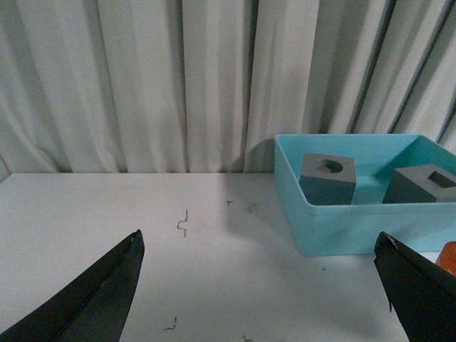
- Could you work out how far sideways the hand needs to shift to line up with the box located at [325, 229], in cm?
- Right by 12.7 cm
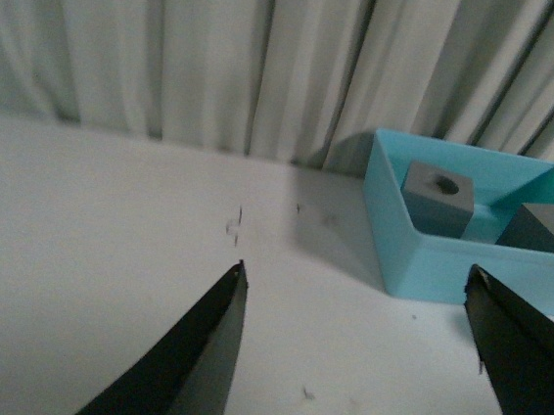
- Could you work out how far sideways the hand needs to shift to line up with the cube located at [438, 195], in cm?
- Right by 14.8 cm
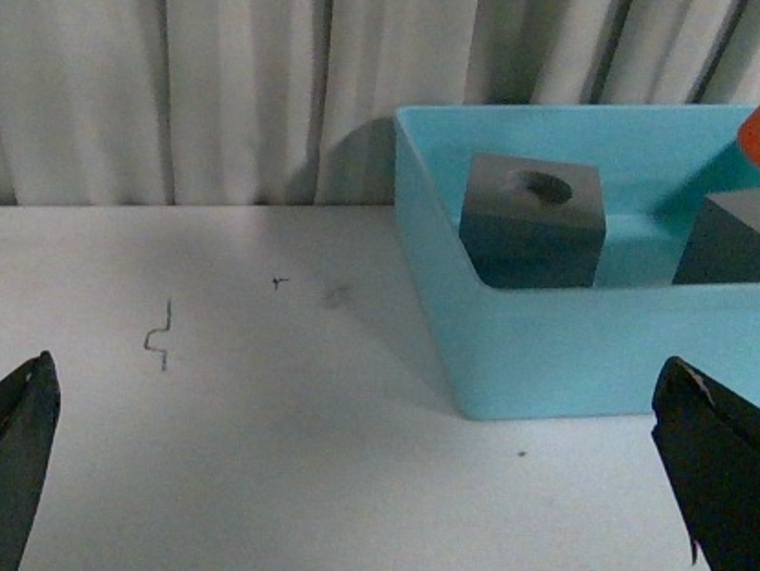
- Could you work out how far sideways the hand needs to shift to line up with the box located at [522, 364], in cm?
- Right by 12.7 cm
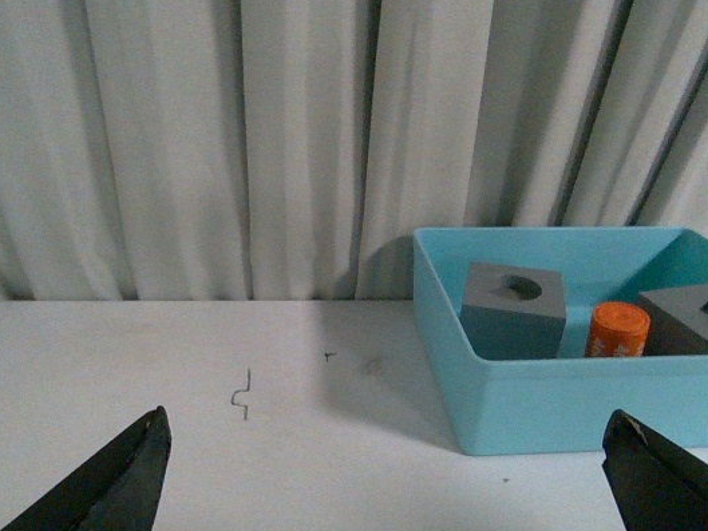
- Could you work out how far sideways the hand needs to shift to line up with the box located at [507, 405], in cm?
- Right by 12.5 cm
